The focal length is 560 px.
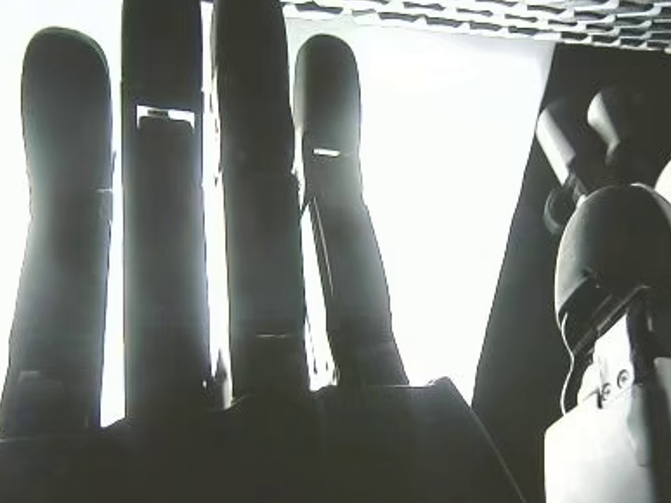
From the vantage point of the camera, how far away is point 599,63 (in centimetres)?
52.0

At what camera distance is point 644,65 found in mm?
523

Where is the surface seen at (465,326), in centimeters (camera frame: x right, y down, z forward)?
(13.4, 7.8, 56.0)

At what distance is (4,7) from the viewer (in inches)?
13.58

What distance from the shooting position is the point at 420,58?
1.521ft

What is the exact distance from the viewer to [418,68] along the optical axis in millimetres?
466

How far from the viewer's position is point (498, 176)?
523 millimetres

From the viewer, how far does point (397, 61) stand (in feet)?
1.500

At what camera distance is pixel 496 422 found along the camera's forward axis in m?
0.617

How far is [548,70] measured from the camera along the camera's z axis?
20.25 inches
